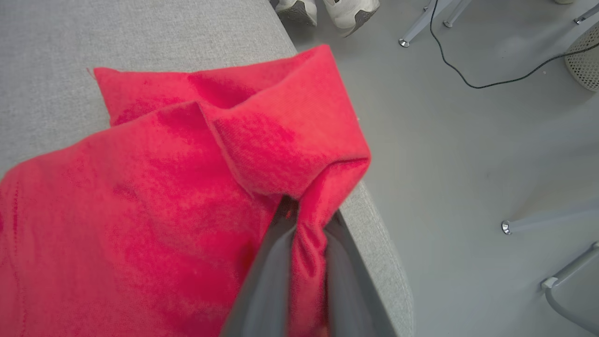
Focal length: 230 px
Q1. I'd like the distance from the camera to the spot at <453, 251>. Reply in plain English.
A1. The camera is separated from the spot at <453, 251> by 646 mm.

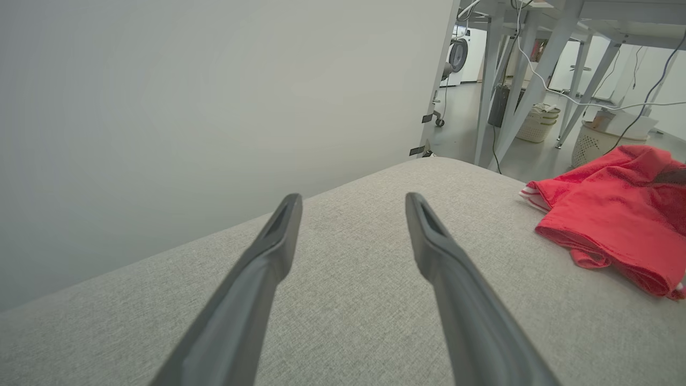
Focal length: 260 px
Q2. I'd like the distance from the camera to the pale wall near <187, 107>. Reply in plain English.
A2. The camera is separated from the pale wall near <187, 107> by 378 mm.

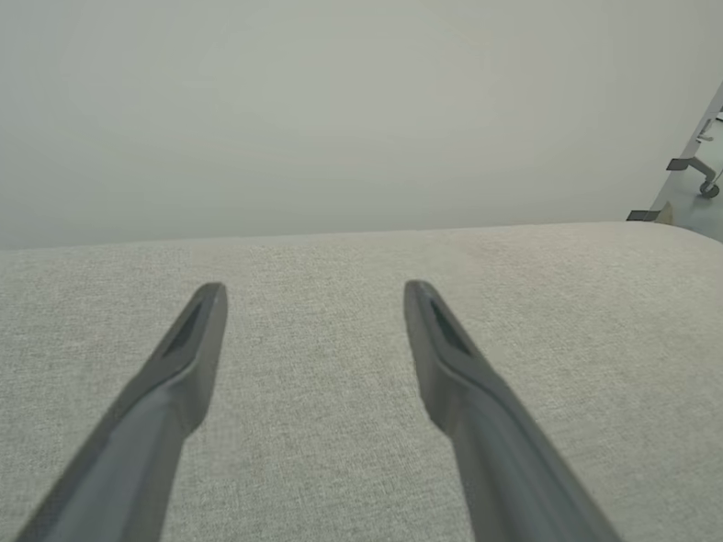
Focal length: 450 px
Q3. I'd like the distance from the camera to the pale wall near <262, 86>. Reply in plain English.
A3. The camera is separated from the pale wall near <262, 86> by 513 mm.

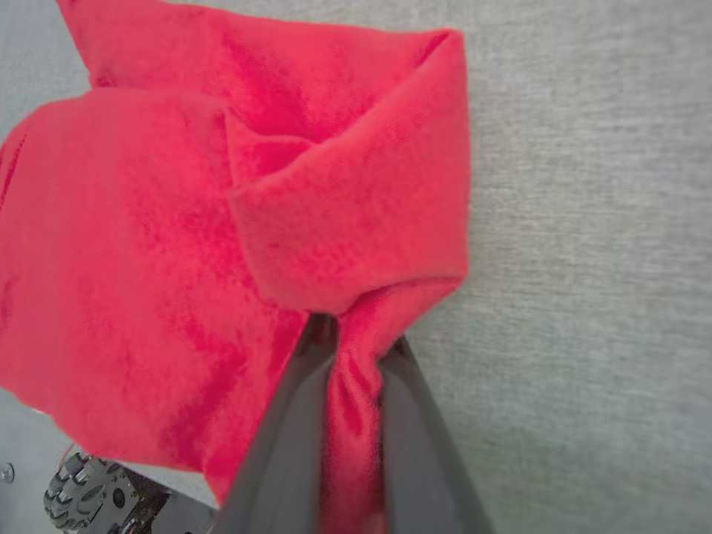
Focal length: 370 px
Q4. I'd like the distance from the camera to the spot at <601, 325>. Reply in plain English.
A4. The camera is separated from the spot at <601, 325> by 100 mm.

